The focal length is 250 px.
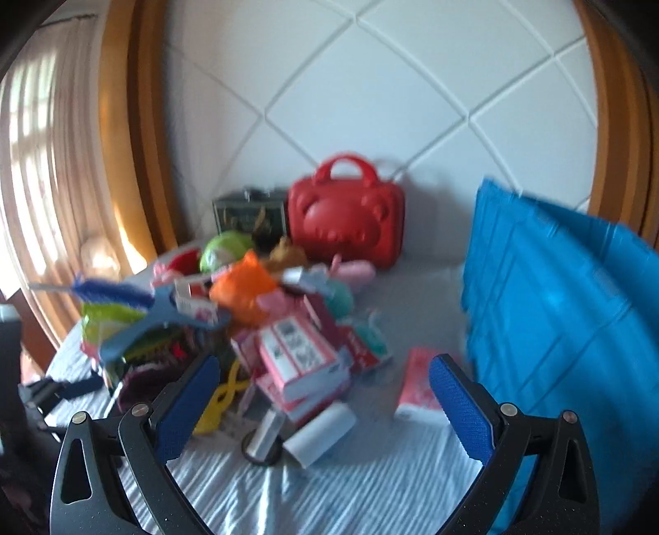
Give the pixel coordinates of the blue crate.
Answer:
[568, 329]

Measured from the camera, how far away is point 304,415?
0.307 meters

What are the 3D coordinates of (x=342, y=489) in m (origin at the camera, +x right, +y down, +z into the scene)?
(0.022, 0.259, 0.238)

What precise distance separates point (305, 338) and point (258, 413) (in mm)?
143

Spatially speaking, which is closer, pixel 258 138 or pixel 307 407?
pixel 307 407

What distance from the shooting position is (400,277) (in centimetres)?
63.2

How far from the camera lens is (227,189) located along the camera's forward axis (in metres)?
0.809

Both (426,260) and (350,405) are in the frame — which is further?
(426,260)

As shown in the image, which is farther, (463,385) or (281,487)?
(281,487)

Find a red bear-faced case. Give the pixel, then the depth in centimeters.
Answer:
(346, 217), 57.0 centimeters

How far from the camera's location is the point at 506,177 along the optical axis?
51.8 cm

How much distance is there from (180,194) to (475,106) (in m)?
1.058

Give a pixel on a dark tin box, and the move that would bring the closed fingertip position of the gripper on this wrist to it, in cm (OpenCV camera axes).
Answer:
(249, 214), offset (-22.0, -23.0, 57.0)

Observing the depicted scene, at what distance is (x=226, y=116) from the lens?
0.659m

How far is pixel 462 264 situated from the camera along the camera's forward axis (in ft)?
2.217

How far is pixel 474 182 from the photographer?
0.563 metres

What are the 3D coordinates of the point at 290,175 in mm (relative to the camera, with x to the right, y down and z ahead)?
(-103, -320, 721)

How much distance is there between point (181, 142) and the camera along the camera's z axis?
74.7cm

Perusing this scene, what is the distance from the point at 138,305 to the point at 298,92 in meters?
0.667

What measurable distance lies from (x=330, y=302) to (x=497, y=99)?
669 mm
